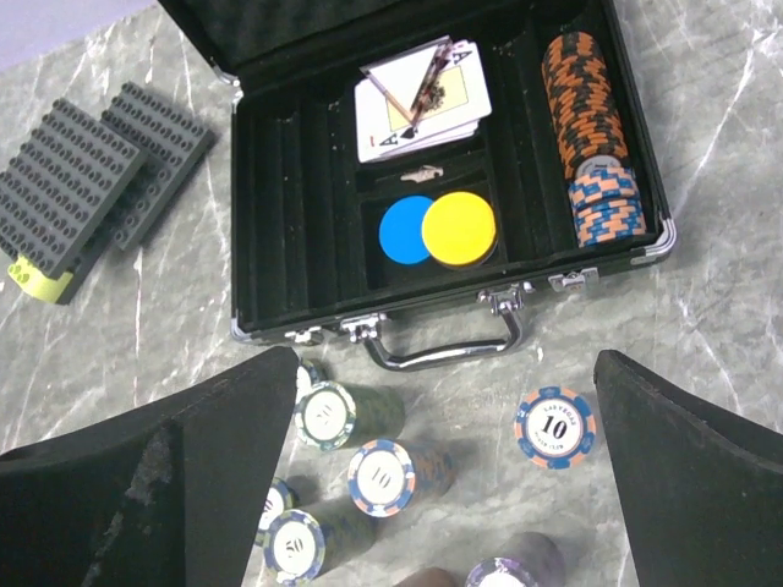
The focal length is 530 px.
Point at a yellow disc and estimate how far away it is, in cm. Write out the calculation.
Position in the image: (459, 225)
Opposite edges: (422, 229), (496, 229)
Size in the image = 496 - 422 = 74 px
Real size: about 5.0 cm
Depth = focal length * real size / size in the image = 530 * 5.0 / 74 = 35.8 cm
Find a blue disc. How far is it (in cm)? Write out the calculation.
Position in the image: (401, 241)
Opposite edges: (402, 263), (407, 197)
Size in the image = sqrt((407 - 402)^2 + (263 - 197)^2) = 66 px
Real size: about 4.8 cm
Depth = focal length * real size / size in the image = 530 * 4.8 / 66 = 38.5 cm
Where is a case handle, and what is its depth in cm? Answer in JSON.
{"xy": [505, 300], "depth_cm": 32.0}
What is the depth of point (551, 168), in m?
0.35
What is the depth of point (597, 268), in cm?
30.7
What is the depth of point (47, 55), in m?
0.58
